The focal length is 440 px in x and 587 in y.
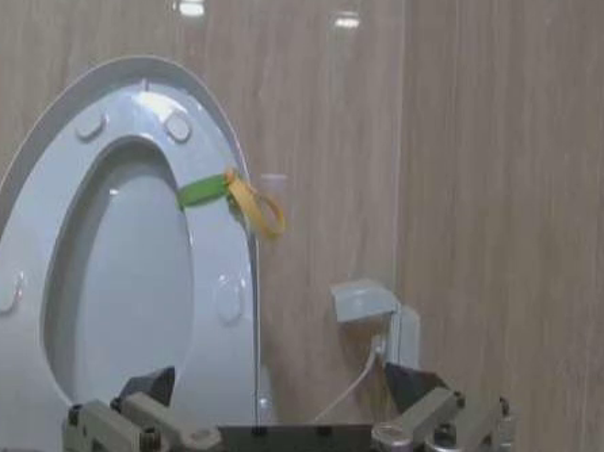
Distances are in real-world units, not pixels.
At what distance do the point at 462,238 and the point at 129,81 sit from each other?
539mm

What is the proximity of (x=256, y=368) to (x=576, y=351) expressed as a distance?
0.327m

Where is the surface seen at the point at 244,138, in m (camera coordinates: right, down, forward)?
(-0.121, -0.135, 0.901)

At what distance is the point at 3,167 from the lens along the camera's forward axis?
0.844m

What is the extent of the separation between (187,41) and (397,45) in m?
0.436

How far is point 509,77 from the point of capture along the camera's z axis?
555 millimetres

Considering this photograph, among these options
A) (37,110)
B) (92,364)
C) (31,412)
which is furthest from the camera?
(37,110)

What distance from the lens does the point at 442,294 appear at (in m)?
0.723

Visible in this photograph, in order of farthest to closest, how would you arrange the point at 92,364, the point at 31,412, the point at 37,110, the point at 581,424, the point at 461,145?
1. the point at 37,110
2. the point at 461,145
3. the point at 92,364
4. the point at 31,412
5. the point at 581,424

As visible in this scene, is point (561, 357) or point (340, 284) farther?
point (340, 284)

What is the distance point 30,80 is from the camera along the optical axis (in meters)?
0.859

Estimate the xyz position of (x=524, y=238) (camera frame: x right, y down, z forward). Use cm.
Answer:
(24.7, 1.1, 51.1)

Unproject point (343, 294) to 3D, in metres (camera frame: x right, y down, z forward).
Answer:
(0.073, 0.093, 0.807)

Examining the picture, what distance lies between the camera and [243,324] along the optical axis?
21.26 inches

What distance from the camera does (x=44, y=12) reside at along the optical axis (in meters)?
0.860

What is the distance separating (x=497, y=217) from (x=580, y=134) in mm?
151

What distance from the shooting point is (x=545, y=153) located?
48.3 centimetres

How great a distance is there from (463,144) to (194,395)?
46.6 centimetres

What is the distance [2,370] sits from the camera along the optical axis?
0.524 metres

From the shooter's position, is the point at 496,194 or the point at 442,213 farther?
the point at 442,213

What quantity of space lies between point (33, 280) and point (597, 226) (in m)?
0.639

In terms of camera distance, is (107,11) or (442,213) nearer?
(442,213)

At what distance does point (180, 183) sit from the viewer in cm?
60.7
